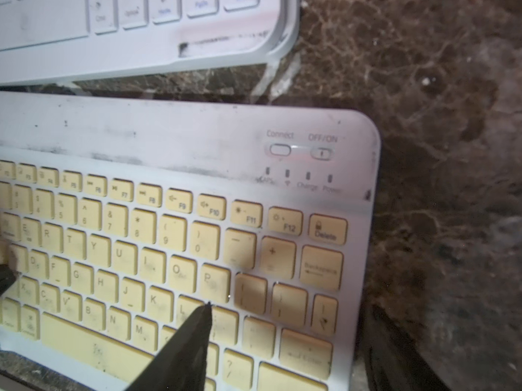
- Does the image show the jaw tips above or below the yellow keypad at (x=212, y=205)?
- below
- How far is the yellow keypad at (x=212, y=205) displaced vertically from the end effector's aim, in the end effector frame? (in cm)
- up: 3.3 cm
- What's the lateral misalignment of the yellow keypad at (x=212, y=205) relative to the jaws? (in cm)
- left: 3.0 cm
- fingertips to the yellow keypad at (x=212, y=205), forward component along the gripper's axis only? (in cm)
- 2.2 cm
